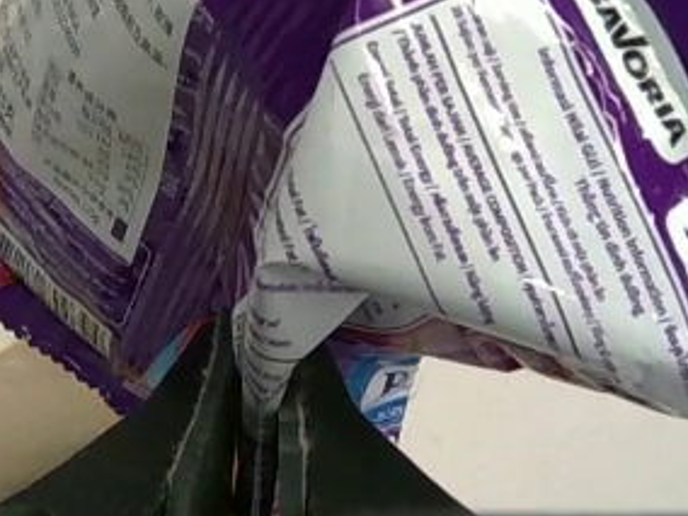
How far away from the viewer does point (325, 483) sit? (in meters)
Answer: 0.086m
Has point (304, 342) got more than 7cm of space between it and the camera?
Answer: yep
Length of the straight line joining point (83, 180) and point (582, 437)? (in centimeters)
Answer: 62.3cm
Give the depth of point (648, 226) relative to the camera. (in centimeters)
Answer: 9.2cm
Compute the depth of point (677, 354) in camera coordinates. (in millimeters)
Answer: 94mm
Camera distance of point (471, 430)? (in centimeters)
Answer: 67.2cm
